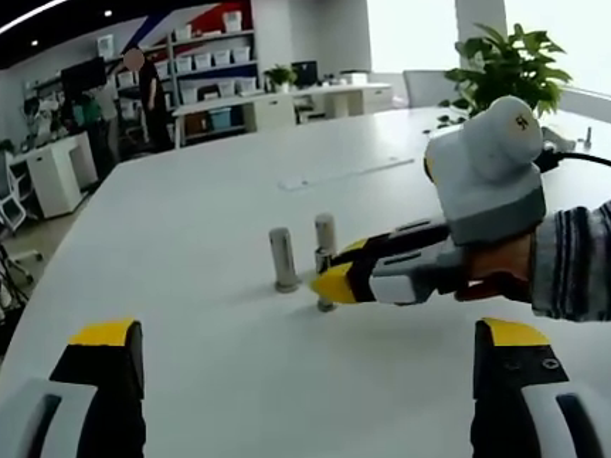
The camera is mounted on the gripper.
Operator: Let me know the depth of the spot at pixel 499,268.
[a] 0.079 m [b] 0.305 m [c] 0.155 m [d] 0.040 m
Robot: c
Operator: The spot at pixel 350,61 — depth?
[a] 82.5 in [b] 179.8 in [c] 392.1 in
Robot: b
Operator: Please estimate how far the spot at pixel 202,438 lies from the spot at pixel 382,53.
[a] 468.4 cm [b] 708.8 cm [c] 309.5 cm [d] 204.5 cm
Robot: a
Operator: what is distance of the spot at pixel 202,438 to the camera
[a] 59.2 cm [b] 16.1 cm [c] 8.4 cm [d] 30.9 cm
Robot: b
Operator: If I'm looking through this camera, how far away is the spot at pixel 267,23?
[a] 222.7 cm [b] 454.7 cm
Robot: b
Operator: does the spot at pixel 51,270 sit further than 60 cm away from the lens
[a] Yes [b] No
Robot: b
